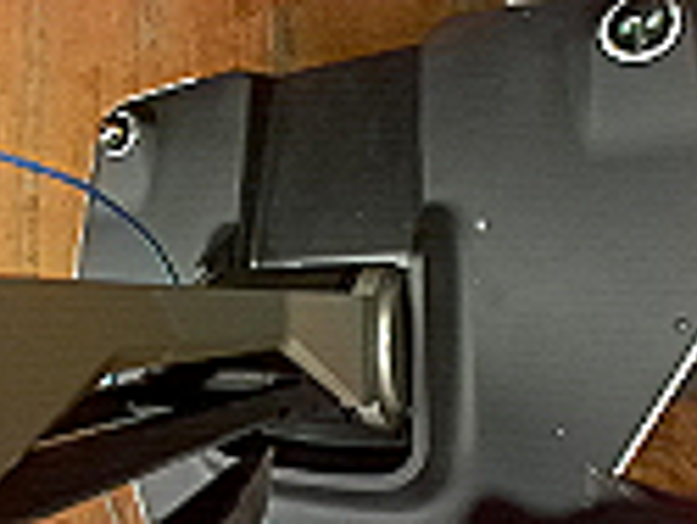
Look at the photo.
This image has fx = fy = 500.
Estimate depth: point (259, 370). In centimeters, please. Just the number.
30
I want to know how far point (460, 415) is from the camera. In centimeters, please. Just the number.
37
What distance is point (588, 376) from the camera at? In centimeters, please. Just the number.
36
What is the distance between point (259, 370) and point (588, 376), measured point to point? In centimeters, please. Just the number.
23
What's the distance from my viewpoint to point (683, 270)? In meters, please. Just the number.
0.35
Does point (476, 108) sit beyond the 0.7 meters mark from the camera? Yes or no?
No
